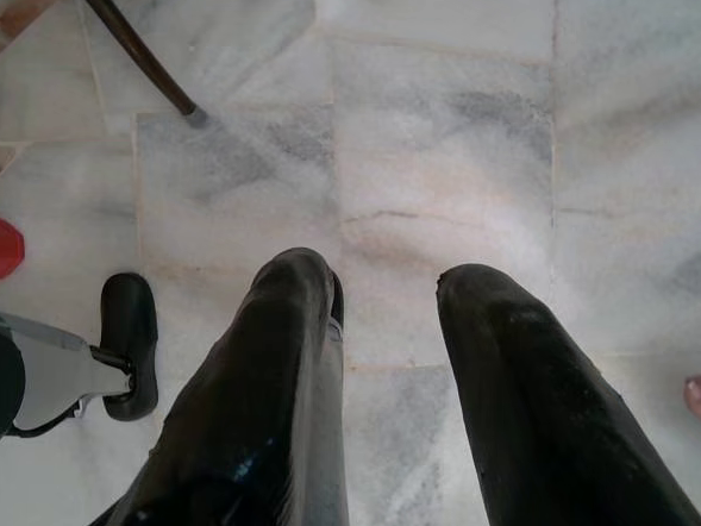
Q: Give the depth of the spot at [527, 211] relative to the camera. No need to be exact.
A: 63cm
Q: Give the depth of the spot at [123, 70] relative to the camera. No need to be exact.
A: 64cm
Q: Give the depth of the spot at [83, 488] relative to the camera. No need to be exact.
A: 69cm
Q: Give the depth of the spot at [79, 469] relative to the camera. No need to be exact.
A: 68cm
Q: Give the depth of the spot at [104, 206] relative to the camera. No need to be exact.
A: 66cm
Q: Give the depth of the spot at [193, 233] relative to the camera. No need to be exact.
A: 65cm
